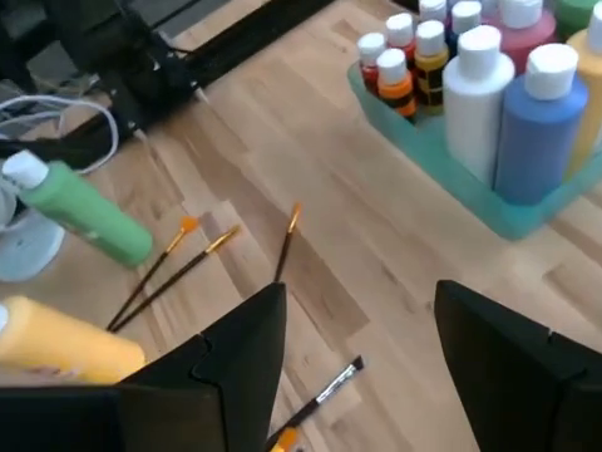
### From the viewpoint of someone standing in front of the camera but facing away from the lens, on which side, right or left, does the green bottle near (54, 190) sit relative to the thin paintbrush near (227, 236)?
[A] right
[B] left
B

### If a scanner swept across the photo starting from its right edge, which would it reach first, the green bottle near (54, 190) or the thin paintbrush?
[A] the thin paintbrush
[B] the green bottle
A

